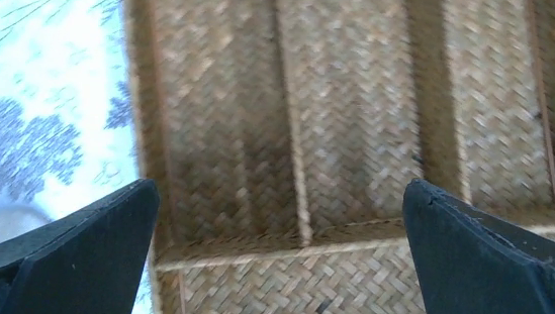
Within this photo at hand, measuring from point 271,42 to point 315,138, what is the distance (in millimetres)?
70

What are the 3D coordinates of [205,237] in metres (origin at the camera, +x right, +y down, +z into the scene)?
(-0.046, 0.052, 0.286)

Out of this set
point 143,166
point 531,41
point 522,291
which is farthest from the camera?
point 531,41

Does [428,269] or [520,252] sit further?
[428,269]

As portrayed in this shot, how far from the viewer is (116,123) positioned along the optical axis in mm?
292

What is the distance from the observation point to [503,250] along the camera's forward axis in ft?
0.280

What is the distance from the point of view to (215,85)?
28.8 centimetres

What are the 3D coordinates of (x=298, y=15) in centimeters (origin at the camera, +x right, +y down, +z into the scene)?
(1.4, -9.5, 28.9)

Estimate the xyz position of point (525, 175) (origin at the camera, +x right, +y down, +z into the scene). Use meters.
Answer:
(0.163, 0.012, 0.286)

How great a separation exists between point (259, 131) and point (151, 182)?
14.5 centimetres

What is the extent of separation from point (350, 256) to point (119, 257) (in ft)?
0.633

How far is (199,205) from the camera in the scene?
0.941ft

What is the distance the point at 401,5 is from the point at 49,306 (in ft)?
0.889

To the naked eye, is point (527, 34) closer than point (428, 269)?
No

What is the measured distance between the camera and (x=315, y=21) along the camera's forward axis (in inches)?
11.34

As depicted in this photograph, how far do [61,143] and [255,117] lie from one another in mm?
131

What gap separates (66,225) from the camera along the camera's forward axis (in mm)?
102

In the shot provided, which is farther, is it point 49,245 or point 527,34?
point 527,34

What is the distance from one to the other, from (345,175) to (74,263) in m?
0.212

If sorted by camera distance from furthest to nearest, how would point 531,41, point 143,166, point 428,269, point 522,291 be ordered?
point 531,41 > point 143,166 > point 428,269 > point 522,291

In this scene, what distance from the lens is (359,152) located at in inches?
11.28

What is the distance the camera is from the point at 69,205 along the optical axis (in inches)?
11.45

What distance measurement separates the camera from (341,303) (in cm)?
28.5
